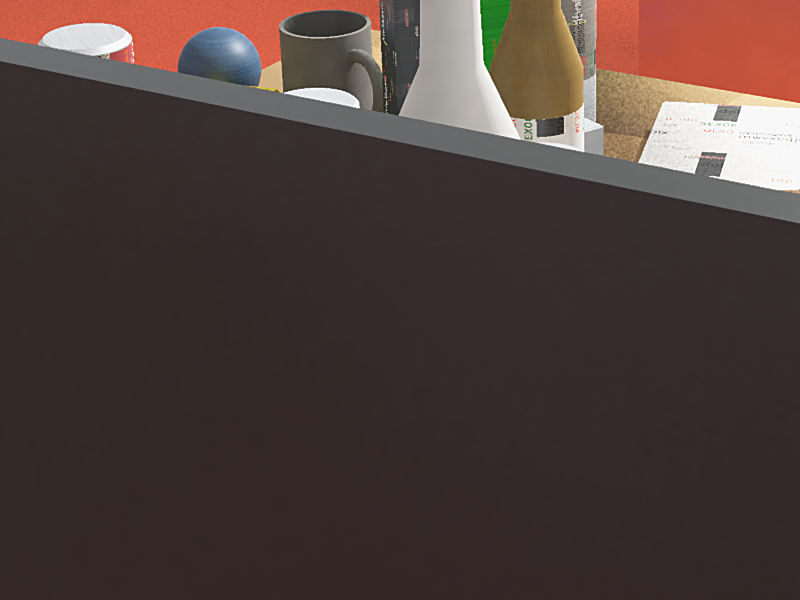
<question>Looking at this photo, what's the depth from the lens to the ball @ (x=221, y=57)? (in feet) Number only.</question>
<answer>5.5</answer>
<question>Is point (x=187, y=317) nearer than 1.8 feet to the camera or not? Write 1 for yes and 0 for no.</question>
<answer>0</answer>
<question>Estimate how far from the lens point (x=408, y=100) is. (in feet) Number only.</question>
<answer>3.5</answer>
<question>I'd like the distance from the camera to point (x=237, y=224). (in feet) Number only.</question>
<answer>2.4</answer>
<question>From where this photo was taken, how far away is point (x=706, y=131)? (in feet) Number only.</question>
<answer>5.2</answer>
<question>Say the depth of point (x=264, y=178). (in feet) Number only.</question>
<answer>2.4</answer>
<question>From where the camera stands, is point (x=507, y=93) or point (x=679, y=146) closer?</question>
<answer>point (x=507, y=93)</answer>
